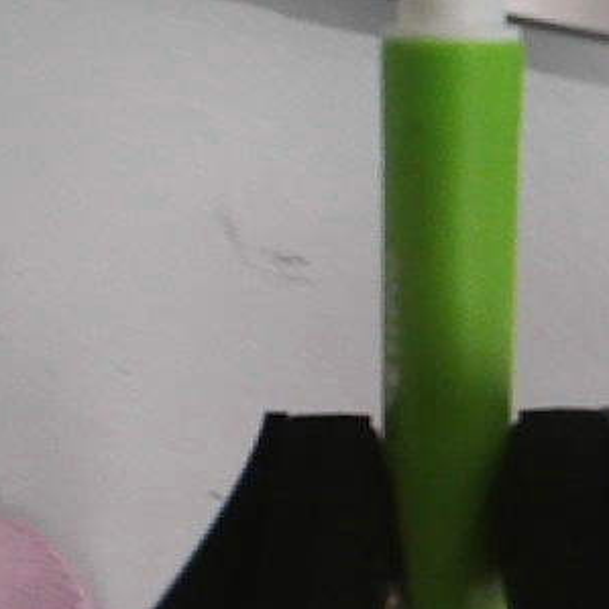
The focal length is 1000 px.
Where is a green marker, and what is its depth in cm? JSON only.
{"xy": [451, 53], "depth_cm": 9.1}
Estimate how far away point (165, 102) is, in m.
0.314
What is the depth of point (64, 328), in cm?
29.5
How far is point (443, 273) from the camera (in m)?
0.097
